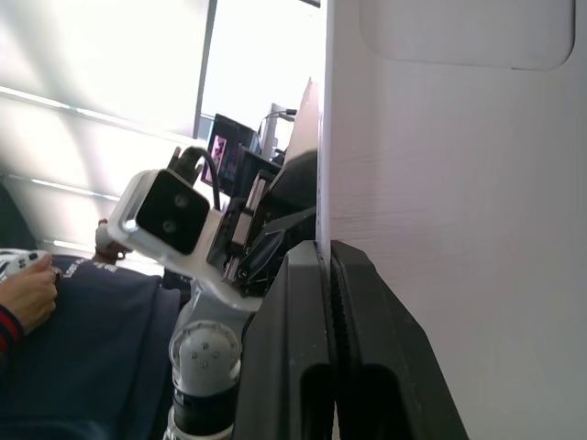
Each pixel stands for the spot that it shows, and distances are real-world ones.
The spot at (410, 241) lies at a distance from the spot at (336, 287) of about 5 centimetres.
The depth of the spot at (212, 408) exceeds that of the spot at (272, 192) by 8 centimetres.
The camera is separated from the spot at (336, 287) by 8 centimetres.
